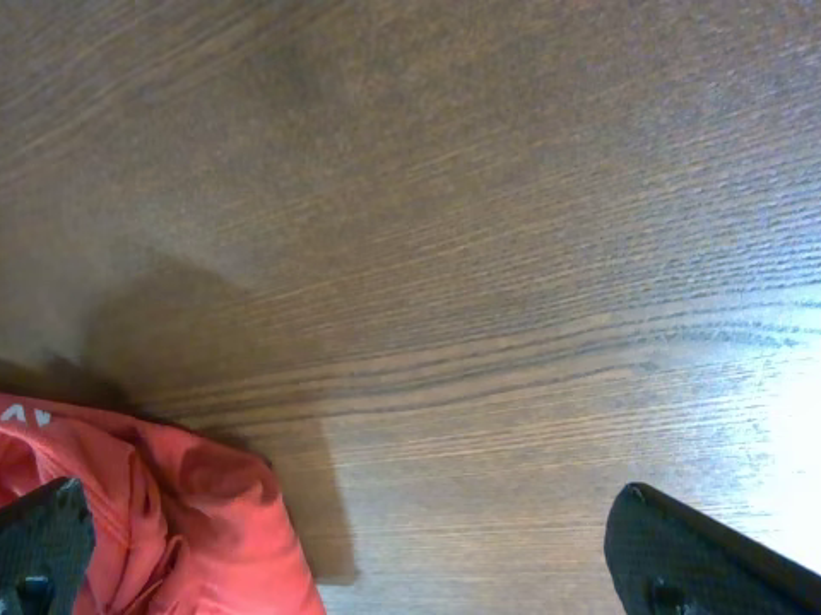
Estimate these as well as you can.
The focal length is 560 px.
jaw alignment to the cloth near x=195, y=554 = 7.9 centimetres to the left, then 16.1 centimetres down
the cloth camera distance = 28.2 centimetres
